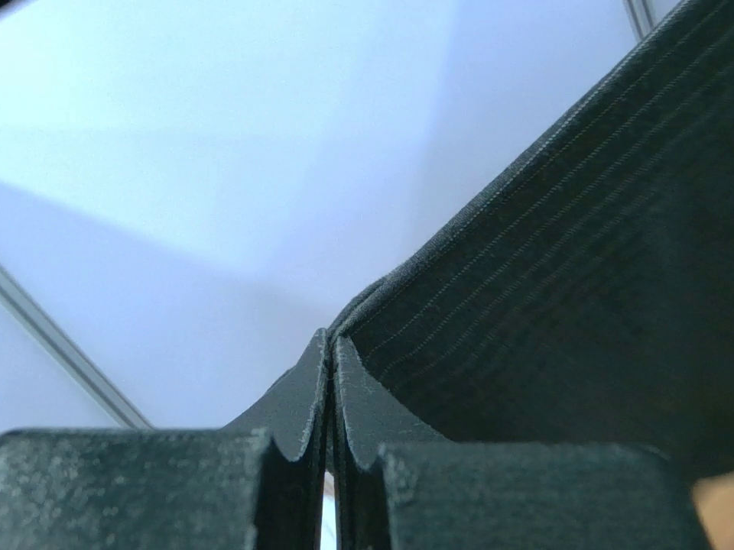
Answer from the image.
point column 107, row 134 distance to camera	72.6 centimeters
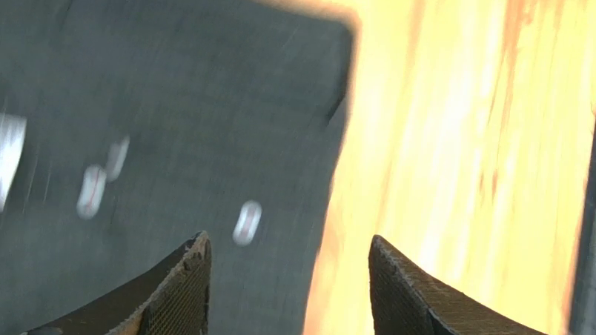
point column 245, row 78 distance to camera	29.4 centimeters
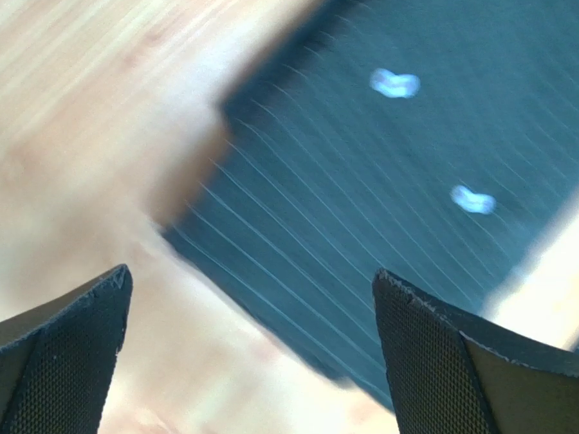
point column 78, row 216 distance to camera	19.2 centimeters
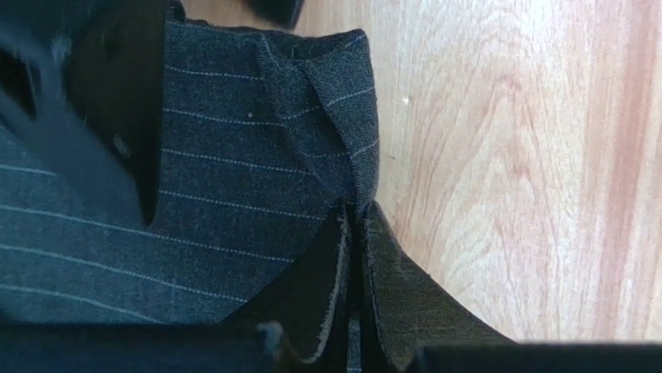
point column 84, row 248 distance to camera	19.9 centimeters
